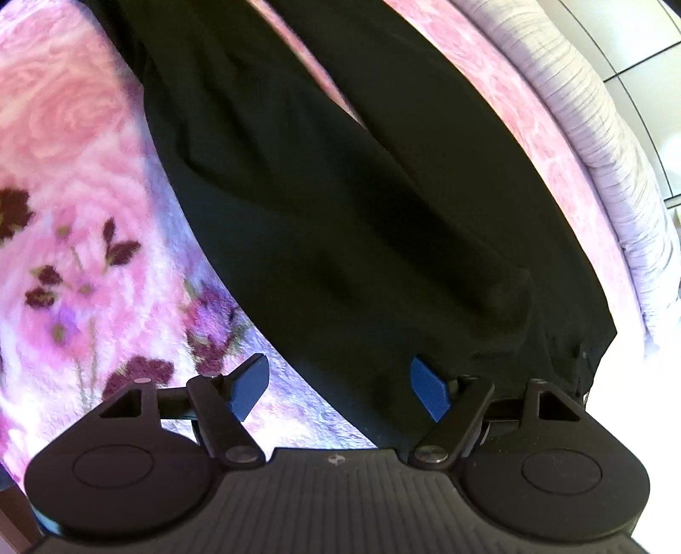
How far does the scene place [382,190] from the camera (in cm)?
21.5

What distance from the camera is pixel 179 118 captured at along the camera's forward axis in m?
0.170

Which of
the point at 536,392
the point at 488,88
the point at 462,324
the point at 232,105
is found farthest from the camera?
the point at 488,88

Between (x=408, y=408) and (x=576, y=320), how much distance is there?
325mm

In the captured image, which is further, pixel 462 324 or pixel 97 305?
pixel 462 324

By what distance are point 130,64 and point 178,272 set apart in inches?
7.69

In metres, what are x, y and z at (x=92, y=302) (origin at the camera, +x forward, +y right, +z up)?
(0.151, -0.149, -0.009)

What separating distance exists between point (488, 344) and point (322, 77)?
11.15 inches

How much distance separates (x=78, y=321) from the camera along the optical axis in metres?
0.144

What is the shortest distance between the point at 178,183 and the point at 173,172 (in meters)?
0.010

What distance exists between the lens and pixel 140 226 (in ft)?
0.566

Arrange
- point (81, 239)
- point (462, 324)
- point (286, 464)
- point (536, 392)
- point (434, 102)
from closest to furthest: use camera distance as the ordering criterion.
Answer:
point (286, 464) < point (536, 392) < point (81, 239) < point (462, 324) < point (434, 102)

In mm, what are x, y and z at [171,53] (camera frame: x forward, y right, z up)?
(169, -128, 179)

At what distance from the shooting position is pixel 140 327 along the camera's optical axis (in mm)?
163

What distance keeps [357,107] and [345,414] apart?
0.855 ft

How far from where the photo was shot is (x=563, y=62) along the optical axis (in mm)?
441

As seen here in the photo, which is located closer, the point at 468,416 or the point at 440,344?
the point at 468,416

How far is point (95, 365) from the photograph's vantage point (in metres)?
0.145

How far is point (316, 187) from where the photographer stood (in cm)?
20.7

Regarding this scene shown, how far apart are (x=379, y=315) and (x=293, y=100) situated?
163 millimetres

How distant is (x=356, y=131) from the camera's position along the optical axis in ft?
0.682

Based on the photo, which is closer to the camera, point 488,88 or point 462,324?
point 462,324

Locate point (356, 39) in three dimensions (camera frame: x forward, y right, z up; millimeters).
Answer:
(286, 23, 288)
